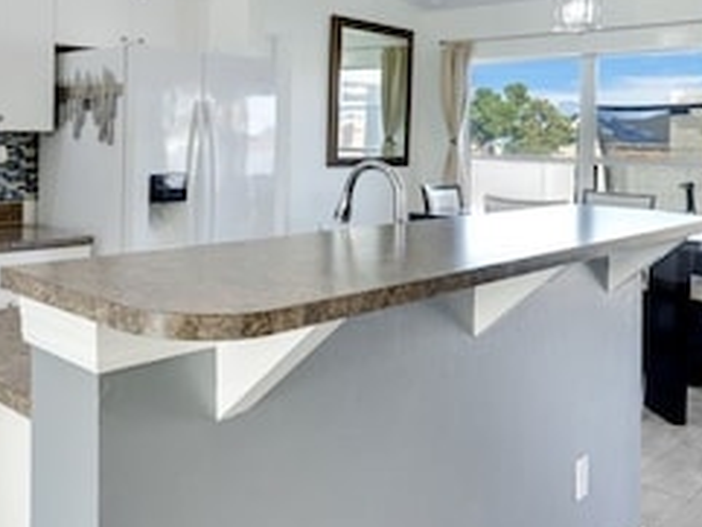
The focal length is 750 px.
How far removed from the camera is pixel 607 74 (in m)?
5.38

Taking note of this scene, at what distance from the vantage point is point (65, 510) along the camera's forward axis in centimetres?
111

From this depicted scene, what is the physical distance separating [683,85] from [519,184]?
1.23 metres

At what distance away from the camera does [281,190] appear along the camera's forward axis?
472 cm

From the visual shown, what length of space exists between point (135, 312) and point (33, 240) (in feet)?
7.93

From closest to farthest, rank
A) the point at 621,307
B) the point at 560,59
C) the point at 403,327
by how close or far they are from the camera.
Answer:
the point at 403,327
the point at 621,307
the point at 560,59

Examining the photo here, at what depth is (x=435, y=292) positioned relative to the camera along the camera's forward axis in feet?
4.36

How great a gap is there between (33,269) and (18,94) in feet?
7.80

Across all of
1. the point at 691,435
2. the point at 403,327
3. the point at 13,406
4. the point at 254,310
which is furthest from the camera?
the point at 691,435

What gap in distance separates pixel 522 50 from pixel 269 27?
1999 millimetres

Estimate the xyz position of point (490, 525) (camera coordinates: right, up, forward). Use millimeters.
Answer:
(298, -608, 2080)

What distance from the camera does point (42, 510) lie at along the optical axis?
1.15 m

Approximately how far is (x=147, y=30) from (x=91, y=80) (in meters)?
0.59

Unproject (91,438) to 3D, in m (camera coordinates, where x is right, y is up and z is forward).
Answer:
(-0.37, -0.24, 1.05)

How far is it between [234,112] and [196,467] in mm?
2527

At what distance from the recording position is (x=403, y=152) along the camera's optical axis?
5.87m

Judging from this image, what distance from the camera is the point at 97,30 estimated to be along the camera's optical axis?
337cm

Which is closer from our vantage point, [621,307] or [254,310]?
[254,310]

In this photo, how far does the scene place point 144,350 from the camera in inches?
42.1

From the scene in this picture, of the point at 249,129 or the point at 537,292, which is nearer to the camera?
the point at 537,292

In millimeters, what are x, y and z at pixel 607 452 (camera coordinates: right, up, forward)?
(727, -543, 2677)

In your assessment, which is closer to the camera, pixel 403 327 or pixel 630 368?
pixel 403 327

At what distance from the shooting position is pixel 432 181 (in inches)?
241
